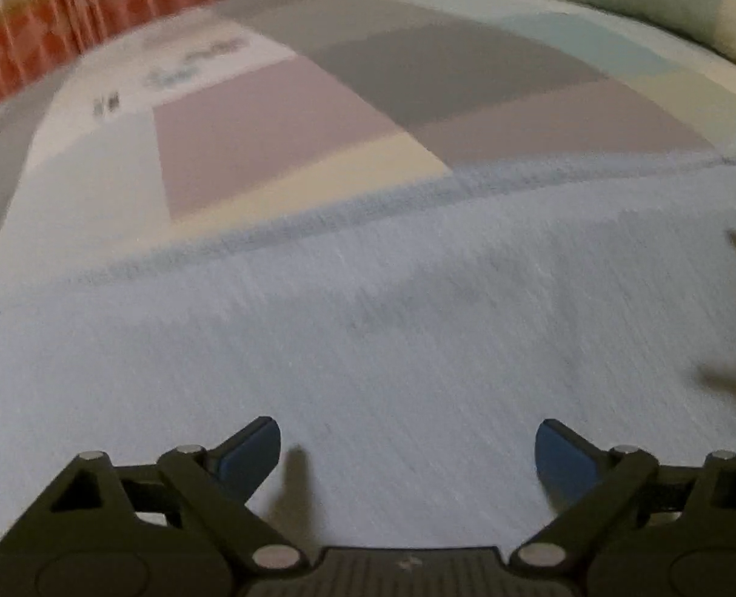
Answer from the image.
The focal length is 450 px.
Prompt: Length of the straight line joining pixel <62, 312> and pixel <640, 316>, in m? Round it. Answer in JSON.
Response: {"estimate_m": 0.30}

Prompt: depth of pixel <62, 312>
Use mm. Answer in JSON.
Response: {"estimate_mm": 218}

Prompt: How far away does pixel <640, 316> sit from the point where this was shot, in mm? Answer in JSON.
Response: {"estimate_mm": 180}

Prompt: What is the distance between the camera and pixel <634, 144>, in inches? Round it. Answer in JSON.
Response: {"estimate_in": 11}

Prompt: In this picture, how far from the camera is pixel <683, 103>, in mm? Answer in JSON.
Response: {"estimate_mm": 331}

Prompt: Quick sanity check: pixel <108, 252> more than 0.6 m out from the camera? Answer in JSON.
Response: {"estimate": false}

